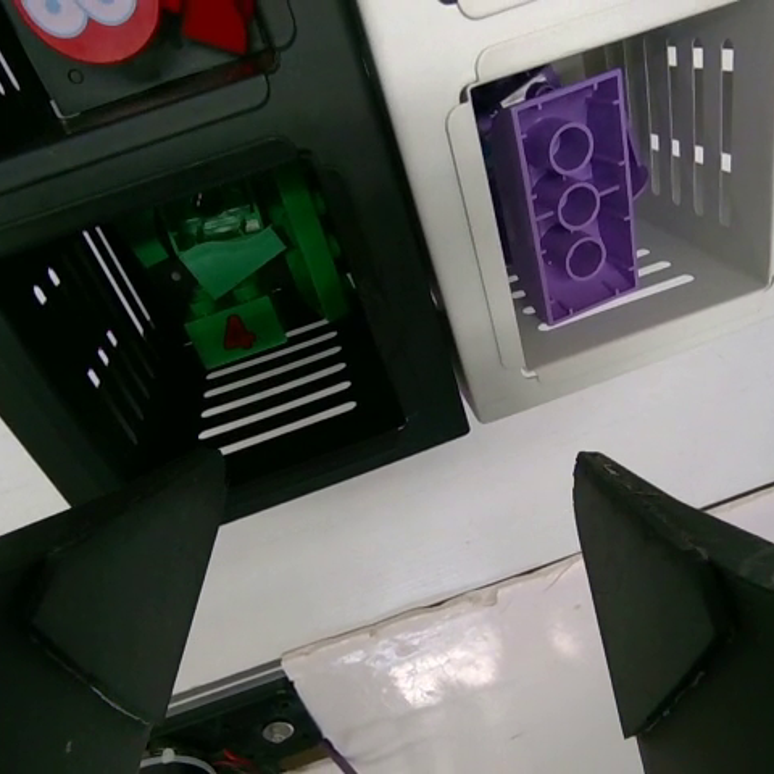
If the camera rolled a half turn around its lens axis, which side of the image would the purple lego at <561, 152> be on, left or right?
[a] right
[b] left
[b]
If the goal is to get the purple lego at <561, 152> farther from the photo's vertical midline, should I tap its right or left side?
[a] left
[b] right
[a]
